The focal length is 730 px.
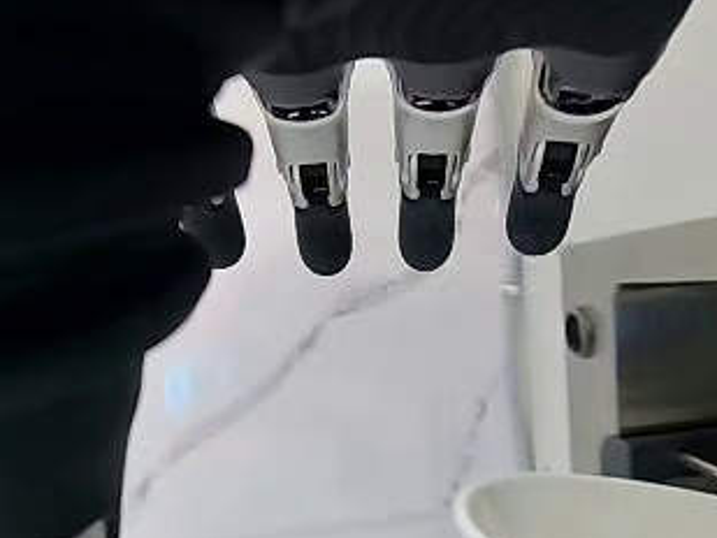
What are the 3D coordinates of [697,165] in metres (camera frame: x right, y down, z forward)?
(0.151, -0.045, 0.338)

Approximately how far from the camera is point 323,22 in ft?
0.280

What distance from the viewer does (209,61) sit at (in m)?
0.061

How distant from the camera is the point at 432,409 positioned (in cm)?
51.6

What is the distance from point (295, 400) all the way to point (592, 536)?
29.5 cm

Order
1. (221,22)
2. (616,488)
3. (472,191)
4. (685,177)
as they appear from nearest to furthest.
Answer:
(221,22) < (616,488) < (685,177) < (472,191)

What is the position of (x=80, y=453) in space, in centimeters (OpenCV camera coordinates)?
(-2.3, 1.6, 6.0)

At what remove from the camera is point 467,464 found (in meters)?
0.520

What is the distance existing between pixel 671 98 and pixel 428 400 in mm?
251

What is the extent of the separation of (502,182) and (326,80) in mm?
392

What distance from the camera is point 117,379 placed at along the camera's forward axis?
6.1 centimetres

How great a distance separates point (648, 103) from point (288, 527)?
362 millimetres

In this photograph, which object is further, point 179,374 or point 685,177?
point 179,374

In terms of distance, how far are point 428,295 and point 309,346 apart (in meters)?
0.090

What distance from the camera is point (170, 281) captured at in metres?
0.065

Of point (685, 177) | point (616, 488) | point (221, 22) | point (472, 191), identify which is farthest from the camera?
point (472, 191)

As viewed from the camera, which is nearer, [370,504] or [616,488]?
[616,488]

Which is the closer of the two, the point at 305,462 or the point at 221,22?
the point at 221,22

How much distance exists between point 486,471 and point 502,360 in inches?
3.29

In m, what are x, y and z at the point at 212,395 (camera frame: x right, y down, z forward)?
(-0.103, 0.090, 0.508)

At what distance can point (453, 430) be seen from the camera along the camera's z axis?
51.7 centimetres

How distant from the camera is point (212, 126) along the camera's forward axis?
0.214 ft

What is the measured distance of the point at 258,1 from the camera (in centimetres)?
6.3
